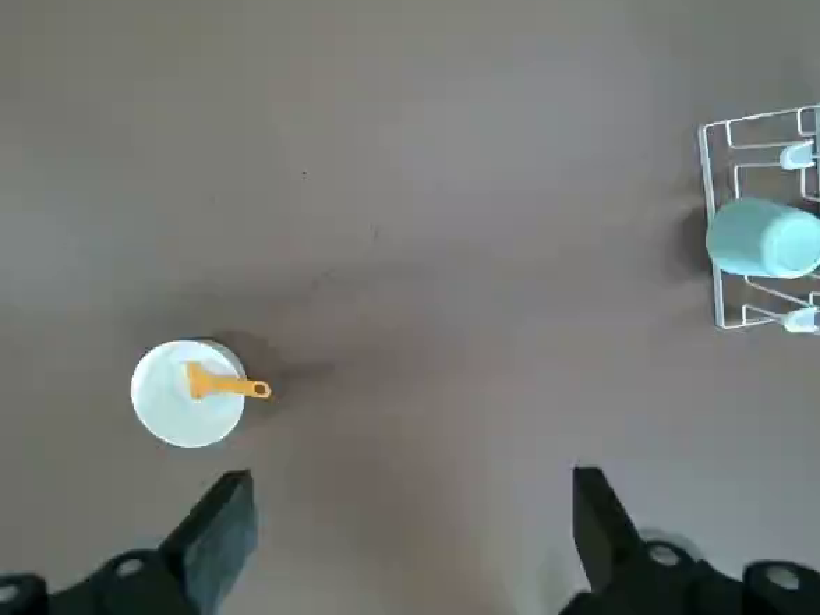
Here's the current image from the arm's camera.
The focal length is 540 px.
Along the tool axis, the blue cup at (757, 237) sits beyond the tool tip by 321 millimeters.
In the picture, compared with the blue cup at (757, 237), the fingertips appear lower.
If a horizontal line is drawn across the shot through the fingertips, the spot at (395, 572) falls below it.
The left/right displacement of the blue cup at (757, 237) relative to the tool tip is 277 millimeters right.
